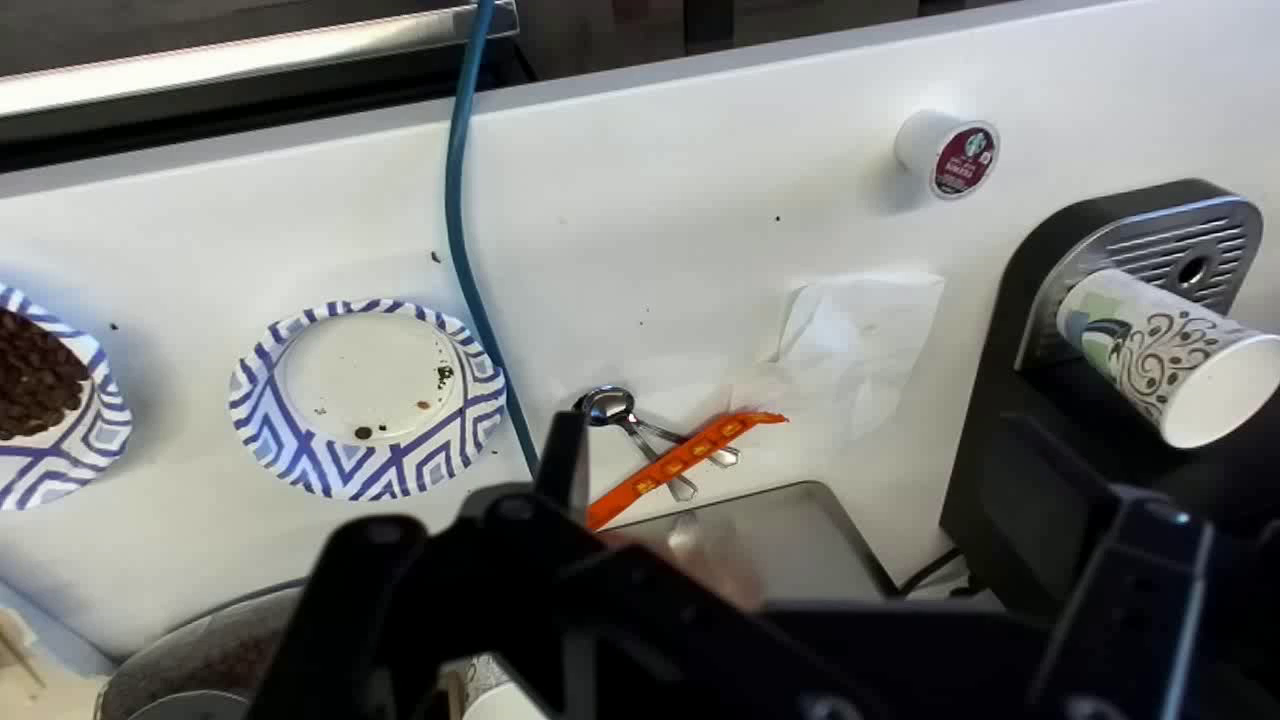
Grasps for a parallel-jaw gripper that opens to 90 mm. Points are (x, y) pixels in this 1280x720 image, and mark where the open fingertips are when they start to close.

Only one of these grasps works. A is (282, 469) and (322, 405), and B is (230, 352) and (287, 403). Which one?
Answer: A

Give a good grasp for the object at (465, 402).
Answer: [[215, 378], [302, 379]]

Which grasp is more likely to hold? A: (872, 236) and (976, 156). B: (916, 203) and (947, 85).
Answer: B

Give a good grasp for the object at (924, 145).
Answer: [[901, 195], [971, 93]]

